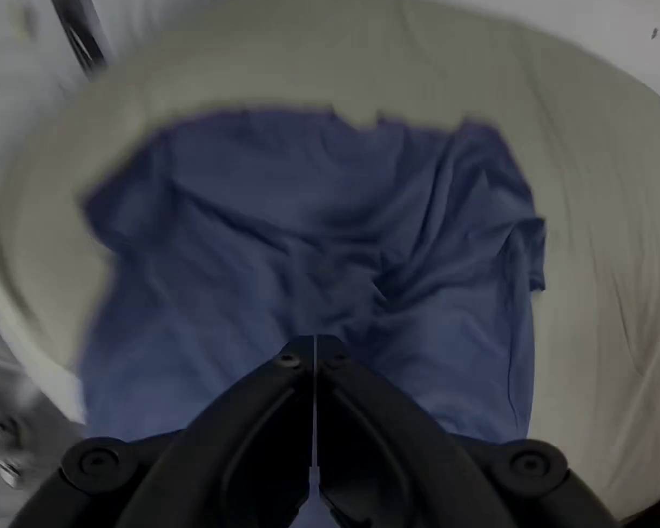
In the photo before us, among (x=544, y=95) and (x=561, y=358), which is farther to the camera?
(x=544, y=95)

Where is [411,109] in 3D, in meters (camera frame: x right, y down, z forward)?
(0.077, -0.139, 0.252)

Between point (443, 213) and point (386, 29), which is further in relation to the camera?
point (386, 29)

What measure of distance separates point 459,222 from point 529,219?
6.9 cm

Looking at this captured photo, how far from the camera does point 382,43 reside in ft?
0.919

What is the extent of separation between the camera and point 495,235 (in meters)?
0.225

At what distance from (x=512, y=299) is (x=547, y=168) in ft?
0.504

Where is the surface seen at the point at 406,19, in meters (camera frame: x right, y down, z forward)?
(0.107, -0.314, 0.305)

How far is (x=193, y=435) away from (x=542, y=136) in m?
0.381

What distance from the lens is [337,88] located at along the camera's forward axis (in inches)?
10.19

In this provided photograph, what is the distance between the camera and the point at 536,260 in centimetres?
22.3

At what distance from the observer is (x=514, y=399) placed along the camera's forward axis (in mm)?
192

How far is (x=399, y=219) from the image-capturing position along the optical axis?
0.224 m

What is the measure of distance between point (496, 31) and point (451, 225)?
37.1cm

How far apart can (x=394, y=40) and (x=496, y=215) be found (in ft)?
0.766

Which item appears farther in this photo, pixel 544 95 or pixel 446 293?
pixel 544 95

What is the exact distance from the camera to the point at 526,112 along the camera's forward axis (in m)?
0.277

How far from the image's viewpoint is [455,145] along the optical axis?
0.802ft

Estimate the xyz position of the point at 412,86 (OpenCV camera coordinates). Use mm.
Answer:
(86, -173, 263)

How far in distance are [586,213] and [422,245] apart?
8.09 inches

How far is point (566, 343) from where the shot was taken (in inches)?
8.28
